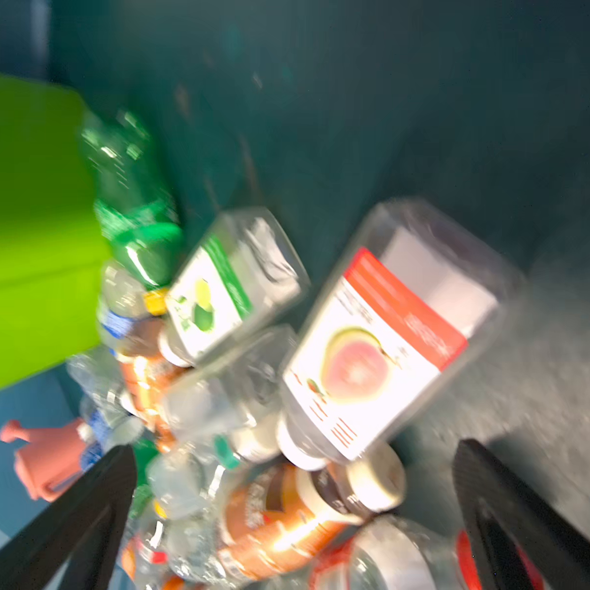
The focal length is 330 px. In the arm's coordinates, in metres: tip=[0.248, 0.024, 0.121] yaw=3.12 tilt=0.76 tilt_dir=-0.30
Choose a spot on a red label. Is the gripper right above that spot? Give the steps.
Red label: at (421, 326)
Spot straight below the gripper: (381, 368)
Offset right in the image ~ 0.015 m
Offset up in the image ~ 0.022 m
Image right, in the arm's axes = (cos(yaw), sin(yaw)) = (cos(3.12), sin(3.12)) = (-1.000, 0.022)
Image up, in the arm's axes = (-sin(yaw), cos(yaw)) = (-0.022, -1.000)
Move = offset right * image right + offset up * image up = 0.015 * (-1.000, 0.022) + 0.022 * (-0.022, -1.000) = (-0.015, -0.022) m
Goal = tip + move = (0.248, 0.024) + (-0.015, -0.022) = (0.233, 0.002) m
Length of the move = sqrt((-0.015)**2 + (-0.022)**2) = 0.027 m
Lined up (within 0.02 m)? 0.027 >= 0.02, so no
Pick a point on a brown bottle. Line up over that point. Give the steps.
Brown bottle: at (286, 515)
Spot straight below the gripper: (381, 368)
Offset right in the image ~ -0.053 m
Offset up in the image ~ -0.118 m
Image right, in the arm's axes = (cos(yaw), sin(yaw)) = (cos(3.12), sin(3.12)) = (-1.000, 0.022)
Image up, in the arm's axes = (-sin(yaw), cos(yaw)) = (-0.022, -1.000)
Move = offset right * image right + offset up * image up = -0.053 * (-1.000, 0.022) + (-0.118) * (-0.022, -1.000) = (0.056, 0.117) m
Goal = tip + move = (0.248, 0.024) + (0.056, 0.117) = (0.304, 0.141) m
Length of the move = sqrt(0.056**2 + 0.117**2) = 0.130 m
Lined up already (within 0.02 m)? 0.130 >= 0.02, so no
